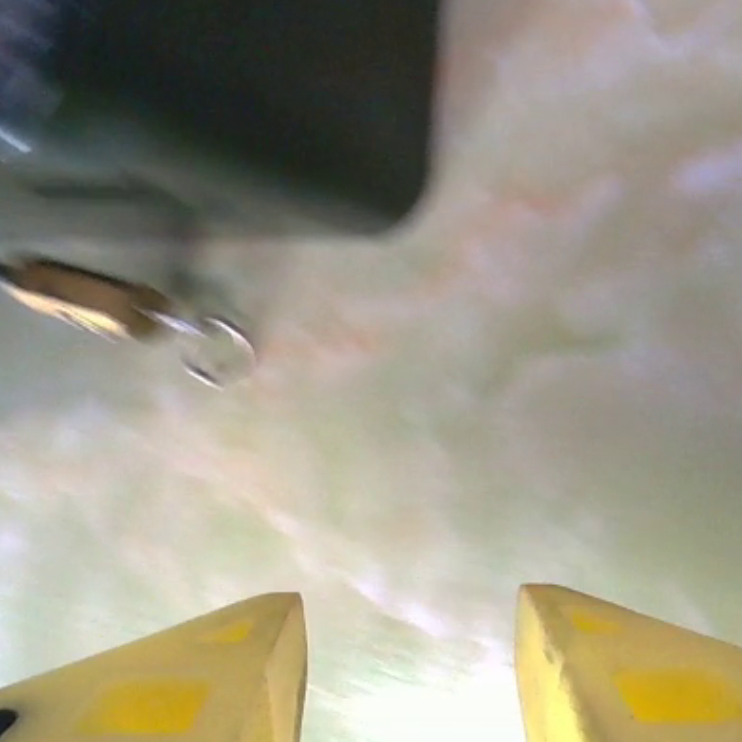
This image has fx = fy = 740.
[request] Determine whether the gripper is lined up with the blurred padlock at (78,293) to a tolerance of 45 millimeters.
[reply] No.
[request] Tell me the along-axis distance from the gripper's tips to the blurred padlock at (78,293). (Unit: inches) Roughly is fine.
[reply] Approx. 3 inches.
